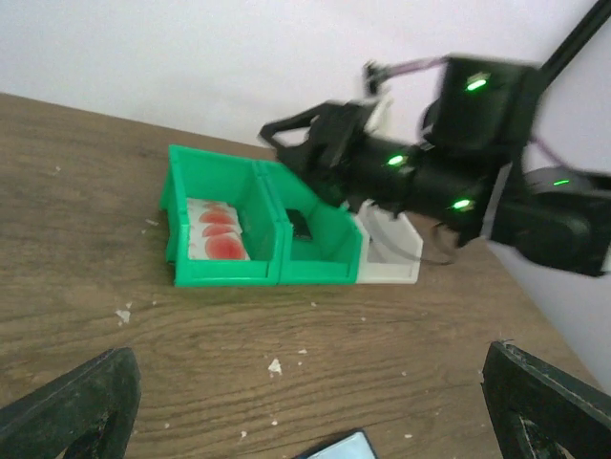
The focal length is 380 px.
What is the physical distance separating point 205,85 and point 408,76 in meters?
0.385

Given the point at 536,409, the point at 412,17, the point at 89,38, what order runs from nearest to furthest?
the point at 536,409
the point at 89,38
the point at 412,17

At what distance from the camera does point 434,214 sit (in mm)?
291

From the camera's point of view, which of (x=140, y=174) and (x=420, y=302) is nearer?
(x=140, y=174)

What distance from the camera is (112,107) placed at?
1.935 feet

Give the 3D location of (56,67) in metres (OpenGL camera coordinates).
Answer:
(-0.359, 0.235, -0.525)

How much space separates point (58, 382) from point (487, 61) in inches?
10.33

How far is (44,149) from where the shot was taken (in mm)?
481

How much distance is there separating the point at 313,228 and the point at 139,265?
10.55 inches

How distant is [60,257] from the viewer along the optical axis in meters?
0.384

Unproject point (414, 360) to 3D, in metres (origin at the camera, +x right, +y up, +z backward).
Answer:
(0.141, -0.170, -0.499)

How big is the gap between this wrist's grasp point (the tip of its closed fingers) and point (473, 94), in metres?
0.217

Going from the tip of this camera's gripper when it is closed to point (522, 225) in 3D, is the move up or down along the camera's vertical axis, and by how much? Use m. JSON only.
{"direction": "up", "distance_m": 0.040}

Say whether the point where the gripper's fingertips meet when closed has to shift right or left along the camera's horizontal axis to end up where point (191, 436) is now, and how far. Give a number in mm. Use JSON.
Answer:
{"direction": "left", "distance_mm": 102}

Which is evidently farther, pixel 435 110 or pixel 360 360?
pixel 360 360

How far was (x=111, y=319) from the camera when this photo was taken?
0.361m

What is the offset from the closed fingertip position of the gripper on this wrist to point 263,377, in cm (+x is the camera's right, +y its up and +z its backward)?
(-4.9, -11.5, -29.3)

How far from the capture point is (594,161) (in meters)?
0.740

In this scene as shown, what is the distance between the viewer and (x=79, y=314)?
35.2 cm

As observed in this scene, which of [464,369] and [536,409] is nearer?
[536,409]

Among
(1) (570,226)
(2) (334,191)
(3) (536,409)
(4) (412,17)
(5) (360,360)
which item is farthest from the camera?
(4) (412,17)

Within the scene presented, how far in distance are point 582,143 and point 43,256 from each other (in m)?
0.941

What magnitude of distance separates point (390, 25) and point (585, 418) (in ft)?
2.302

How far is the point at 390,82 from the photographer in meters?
0.724

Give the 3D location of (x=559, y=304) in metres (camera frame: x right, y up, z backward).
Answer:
(0.519, -0.148, -0.766)

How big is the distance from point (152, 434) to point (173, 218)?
8.88 inches

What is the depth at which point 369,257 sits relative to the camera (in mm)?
618
